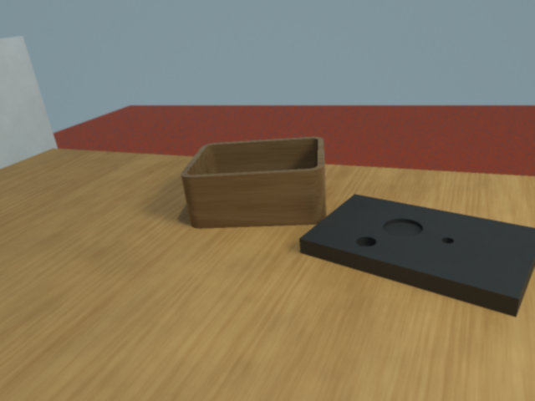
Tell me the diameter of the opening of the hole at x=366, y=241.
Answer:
20 mm.
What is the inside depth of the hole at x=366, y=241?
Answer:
10 mm.
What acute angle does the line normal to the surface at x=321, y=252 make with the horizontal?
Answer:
0 deg.
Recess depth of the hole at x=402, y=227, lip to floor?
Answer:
5 mm.
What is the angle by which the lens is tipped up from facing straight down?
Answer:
66 deg.
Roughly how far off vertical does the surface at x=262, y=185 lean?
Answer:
0 deg.
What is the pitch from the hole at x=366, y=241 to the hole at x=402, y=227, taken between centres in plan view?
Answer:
48 mm.
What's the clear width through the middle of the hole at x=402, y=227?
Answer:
40 mm.
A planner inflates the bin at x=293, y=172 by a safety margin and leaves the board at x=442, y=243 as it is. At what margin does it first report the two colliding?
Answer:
15 mm.
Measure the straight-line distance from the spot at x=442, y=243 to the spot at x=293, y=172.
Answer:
174 mm.
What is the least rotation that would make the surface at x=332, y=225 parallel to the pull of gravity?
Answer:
90 deg.
